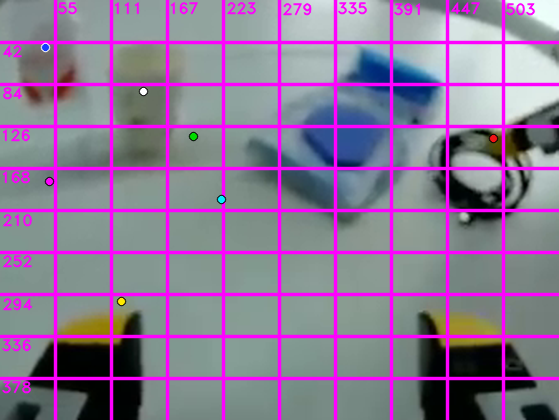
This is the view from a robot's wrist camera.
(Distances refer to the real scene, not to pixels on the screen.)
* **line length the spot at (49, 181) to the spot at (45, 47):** 0.11 metres
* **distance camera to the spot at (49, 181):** 0.24 metres
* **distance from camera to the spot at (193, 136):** 0.31 metres
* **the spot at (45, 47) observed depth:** 0.18 metres
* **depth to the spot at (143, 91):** 0.24 metres
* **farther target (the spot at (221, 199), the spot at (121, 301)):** the spot at (221, 199)
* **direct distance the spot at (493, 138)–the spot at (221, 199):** 0.28 metres
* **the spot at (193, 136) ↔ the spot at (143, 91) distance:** 0.08 metres
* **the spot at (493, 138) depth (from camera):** 0.31 metres
